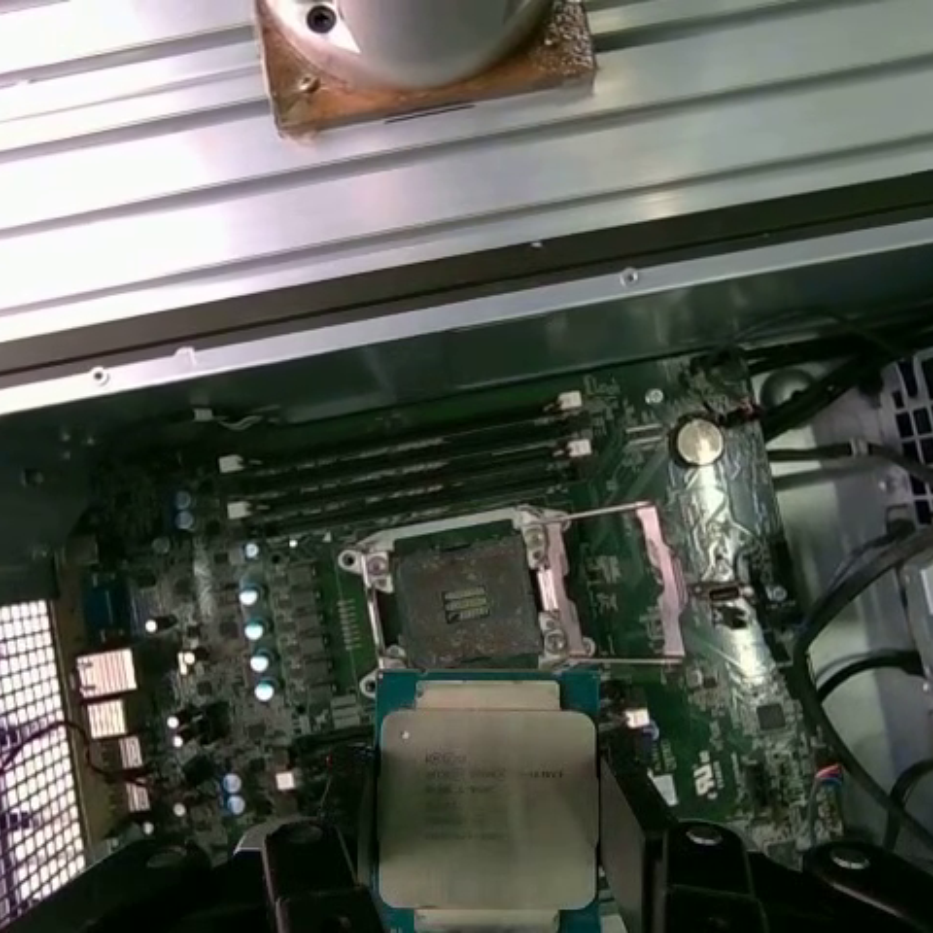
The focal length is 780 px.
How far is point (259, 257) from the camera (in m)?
0.366
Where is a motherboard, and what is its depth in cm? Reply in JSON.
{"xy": [582, 519], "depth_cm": 34.0}
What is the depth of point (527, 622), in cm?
33.4
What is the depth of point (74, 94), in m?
0.371
